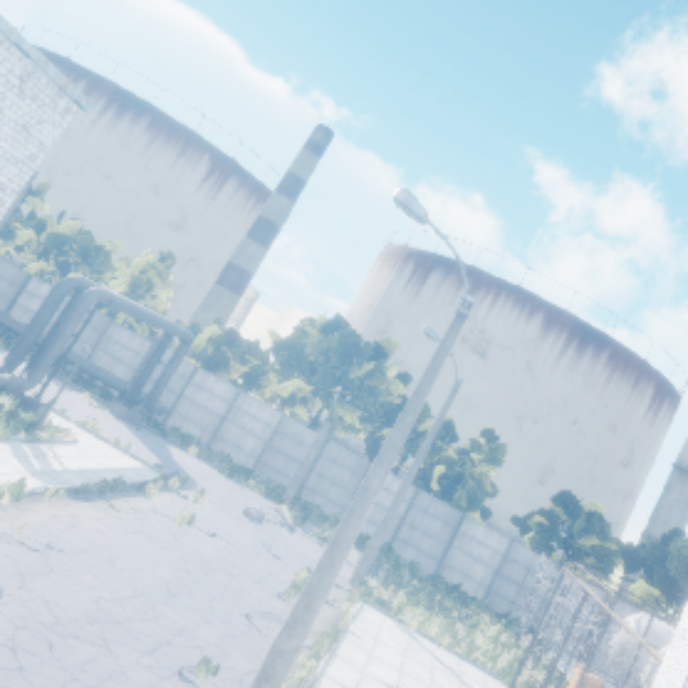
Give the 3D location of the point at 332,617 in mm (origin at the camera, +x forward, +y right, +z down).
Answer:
(26380, -94, 8372)

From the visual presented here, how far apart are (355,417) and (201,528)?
1976 centimetres

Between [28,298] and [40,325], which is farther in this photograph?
[28,298]

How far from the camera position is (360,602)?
29.5 m

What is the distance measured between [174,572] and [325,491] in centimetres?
2360

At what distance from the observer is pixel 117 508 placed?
2570 centimetres

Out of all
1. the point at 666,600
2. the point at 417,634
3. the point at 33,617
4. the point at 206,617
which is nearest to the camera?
the point at 33,617

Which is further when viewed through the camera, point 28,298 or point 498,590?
point 28,298

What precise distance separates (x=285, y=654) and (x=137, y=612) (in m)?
4.78

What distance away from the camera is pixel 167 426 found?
47.7m

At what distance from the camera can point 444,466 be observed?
4980 cm

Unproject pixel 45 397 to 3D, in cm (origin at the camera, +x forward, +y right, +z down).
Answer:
(3767, -1275, 203)

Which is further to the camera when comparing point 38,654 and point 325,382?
point 325,382

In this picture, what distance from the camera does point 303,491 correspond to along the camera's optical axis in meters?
46.1

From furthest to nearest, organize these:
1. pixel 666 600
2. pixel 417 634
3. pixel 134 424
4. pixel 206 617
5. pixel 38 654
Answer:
pixel 666 600 → pixel 134 424 → pixel 417 634 → pixel 206 617 → pixel 38 654

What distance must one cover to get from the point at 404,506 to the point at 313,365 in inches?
439

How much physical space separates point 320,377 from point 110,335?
12524 millimetres

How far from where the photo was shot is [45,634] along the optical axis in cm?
1558

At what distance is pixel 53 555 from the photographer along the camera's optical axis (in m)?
19.5

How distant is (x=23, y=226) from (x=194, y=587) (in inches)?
1460

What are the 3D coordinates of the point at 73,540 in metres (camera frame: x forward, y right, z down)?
(21.11, -6.34, 4.58)

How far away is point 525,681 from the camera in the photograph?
29236 millimetres

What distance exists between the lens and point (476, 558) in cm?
4436
